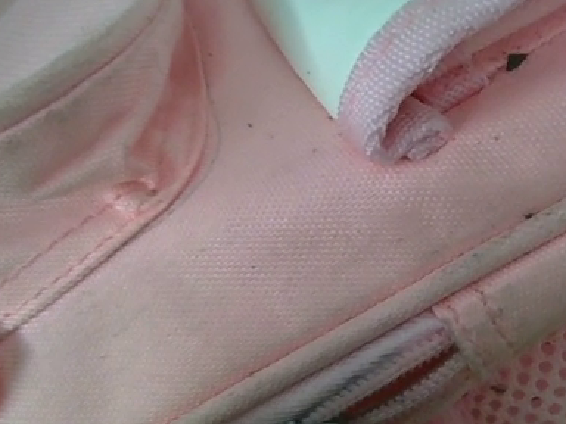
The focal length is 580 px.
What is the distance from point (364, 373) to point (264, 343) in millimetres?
16

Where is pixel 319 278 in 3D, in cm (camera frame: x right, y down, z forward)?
(0.6, 1.0, 8.9)

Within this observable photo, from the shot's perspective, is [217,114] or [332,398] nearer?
[332,398]

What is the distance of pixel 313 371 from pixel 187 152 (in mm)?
43

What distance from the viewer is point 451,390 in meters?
0.086

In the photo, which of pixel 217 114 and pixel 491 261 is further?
pixel 217 114

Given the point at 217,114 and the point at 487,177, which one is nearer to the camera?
the point at 487,177

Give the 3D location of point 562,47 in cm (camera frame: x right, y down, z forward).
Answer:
(4.3, -2.6, 8.8)

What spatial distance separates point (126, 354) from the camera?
96 mm

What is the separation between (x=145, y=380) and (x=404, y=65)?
6.2 cm

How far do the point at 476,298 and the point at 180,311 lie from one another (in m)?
0.046

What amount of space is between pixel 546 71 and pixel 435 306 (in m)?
0.040

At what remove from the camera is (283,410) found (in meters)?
0.085

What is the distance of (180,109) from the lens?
4.11 inches

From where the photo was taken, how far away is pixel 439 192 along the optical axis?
0.086m

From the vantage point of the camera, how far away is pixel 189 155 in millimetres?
102

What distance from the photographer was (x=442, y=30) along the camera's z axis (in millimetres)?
79

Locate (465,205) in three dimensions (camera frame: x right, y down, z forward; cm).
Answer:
(2.7, -0.1, 8.6)

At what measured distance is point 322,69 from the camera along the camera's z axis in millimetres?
94

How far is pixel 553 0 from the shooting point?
84 millimetres
